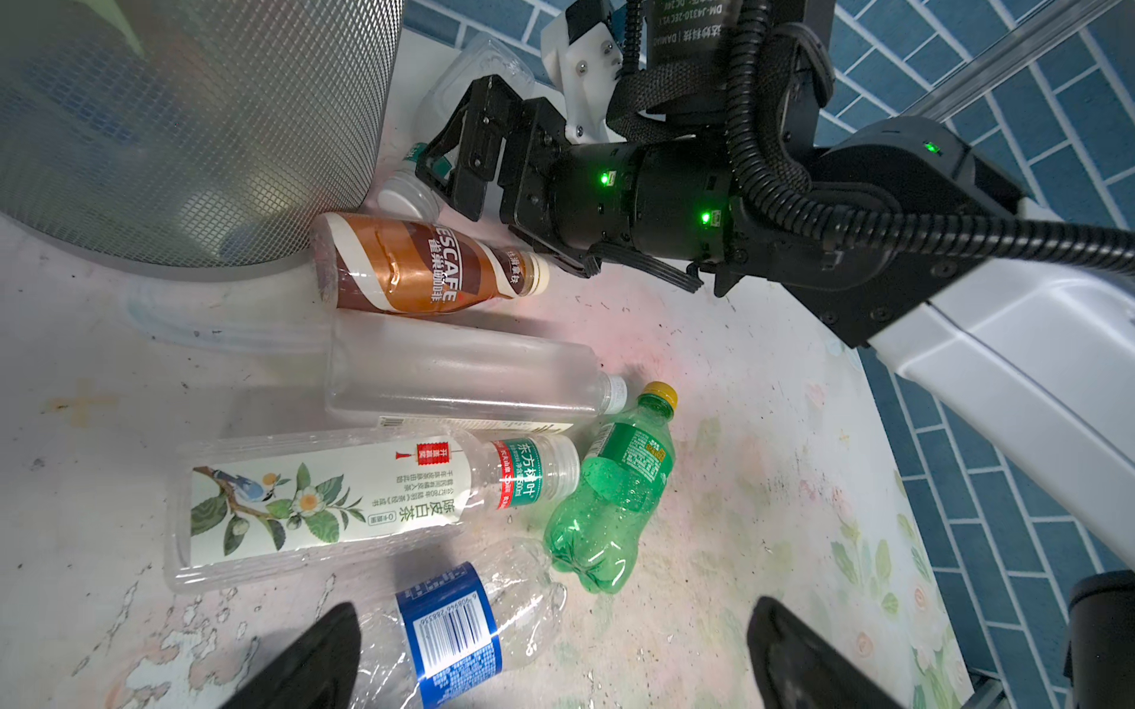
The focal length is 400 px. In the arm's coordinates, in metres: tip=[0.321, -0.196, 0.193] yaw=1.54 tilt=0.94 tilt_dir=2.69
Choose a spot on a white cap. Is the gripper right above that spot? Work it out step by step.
White cap: at (616, 402)
Going straight down, the gripper lands at: (402, 577)
Offset right in the picture ≈ 0.138 m
Offset up in the picture ≈ 0.113 m
Picture right, in the arm's axes = (cos(yaw), sin(yaw)) = (cos(1.54), sin(1.54)) = (0.031, 1.000)
Picture up, in the arm's axes = (-sin(yaw), cos(yaw)) = (-1.000, 0.031)
Move = offset right × picture right + offset up × picture up = 0.138 × (0.031, 1.000) + 0.113 × (-1.000, 0.031) = (-0.109, 0.142) m
Goal = tip + move = (0.321, -0.196) + (-0.109, 0.142) = (0.212, -0.054) m
Distance to move = √((-0.109)² + 0.142²) = 0.179 m
Lined up (within 0.02 m)? 0.179 ≥ 0.02, so no
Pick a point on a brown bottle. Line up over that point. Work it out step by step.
Brown bottle: at (388, 264)
Going straight down, the gripper lands at: (402, 577)
Offset right in the picture ≈ -0.039 m
Offset up in the picture ≈ 0.160 m
Picture right, in the arm's axes = (cos(yaw), sin(yaw)) = (cos(1.54), sin(1.54)) = (0.031, 1.000)
Picture up, in the arm's axes = (-sin(yaw), cos(yaw)) = (-1.000, 0.031)
Move = offset right × picture right + offset up × picture up = -0.039 × (0.031, 1.000) + 0.160 × (-1.000, 0.031) = (-0.161, -0.034) m
Goal = tip + move = (0.321, -0.196) + (-0.161, -0.034) = (0.160, -0.230) m
Distance to move = √((-0.161)² + (-0.034)²) = 0.165 m
Lined up already (within 0.02 m)? 0.165 ≥ 0.02, so no
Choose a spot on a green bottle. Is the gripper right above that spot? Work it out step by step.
Green bottle: at (596, 523)
Going straight down, the gripper lands at: (402, 577)
Offset right in the picture ≈ 0.106 m
Offset up in the picture ≈ 0.028 m
Picture right, in the arm's axes = (cos(yaw), sin(yaw)) = (cos(1.54), sin(1.54)) = (0.031, 1.000)
Picture up, in the arm's axes = (-sin(yaw), cos(yaw)) = (-1.000, 0.031)
Move = offset right × picture right + offset up × picture up = 0.106 × (0.031, 1.000) + 0.028 × (-1.000, 0.031) = (-0.025, 0.107) m
Goal = tip + move = (0.321, -0.196) + (-0.025, 0.107) = (0.296, -0.089) m
Distance to move = √((-0.025)² + 0.107²) = 0.110 m
Lined up (within 0.02 m)? 0.110 ≥ 0.02, so no
